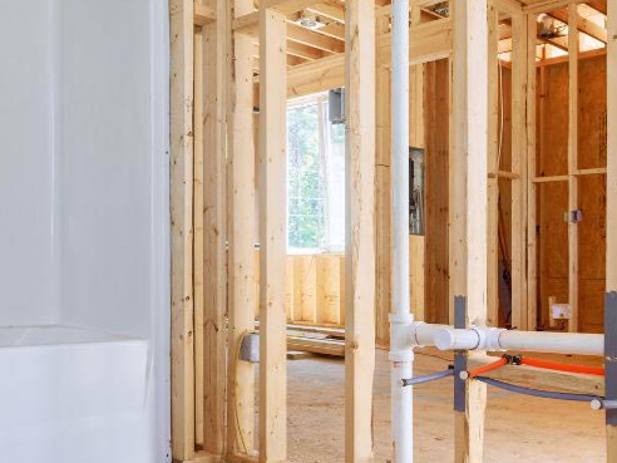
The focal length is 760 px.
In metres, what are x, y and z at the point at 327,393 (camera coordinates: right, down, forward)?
(0.12, 0.98, 4.61)

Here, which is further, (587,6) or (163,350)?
(587,6)

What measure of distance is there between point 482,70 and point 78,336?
2062 millimetres

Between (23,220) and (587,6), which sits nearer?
(23,220)

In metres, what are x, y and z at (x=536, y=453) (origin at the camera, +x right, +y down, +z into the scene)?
(0.96, 0.94, 3.13)

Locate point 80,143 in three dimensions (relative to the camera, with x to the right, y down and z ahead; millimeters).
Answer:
(-1016, -394, 3533)

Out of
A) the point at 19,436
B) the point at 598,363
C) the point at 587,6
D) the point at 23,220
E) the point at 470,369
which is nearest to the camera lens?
the point at 470,369

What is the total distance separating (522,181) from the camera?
6.32 meters

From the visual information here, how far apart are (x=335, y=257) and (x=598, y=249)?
9.56 feet

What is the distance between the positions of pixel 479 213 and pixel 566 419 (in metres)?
2.03

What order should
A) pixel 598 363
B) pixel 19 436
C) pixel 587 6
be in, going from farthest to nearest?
pixel 587 6 > pixel 598 363 > pixel 19 436

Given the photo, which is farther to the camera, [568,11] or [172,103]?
[568,11]

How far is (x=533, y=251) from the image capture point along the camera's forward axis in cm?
638

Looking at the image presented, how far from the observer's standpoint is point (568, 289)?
22.3ft

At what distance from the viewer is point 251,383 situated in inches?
122

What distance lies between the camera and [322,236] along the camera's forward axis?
9.04 m

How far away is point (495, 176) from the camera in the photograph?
615 centimetres

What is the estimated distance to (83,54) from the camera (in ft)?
11.6

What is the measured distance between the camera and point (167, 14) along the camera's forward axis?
3147mm

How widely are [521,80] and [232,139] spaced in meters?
3.91

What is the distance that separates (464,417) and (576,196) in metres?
4.51

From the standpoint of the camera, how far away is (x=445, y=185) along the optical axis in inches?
274

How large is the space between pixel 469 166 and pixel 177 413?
1671 mm
